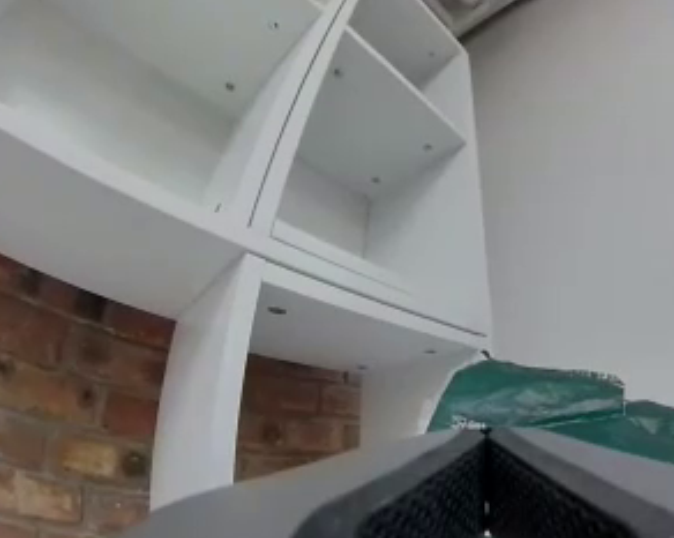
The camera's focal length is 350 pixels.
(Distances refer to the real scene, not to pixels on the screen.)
**Question:** need distance pixel 511,155 to pixel 483,174
Round it.
**Answer:** 11 cm

**Question:** Find the distance between pixel 589,278 and the camera. Round it.
**Answer:** 60 cm

**Question:** Determine the distance from pixel 324,393 to pixel 589,278. Round it.
**Answer:** 58 cm

**Question:** How far back from the lens is pixel 483,174? Round it.
**Answer:** 99 cm

**Question:** Work out how far pixel 658,225 is from the camera's viewpoint. Round it.
**Answer:** 49 cm

**Question:** For this image, determine the depth of pixel 626,342. Round it.
**Answer:** 49 cm

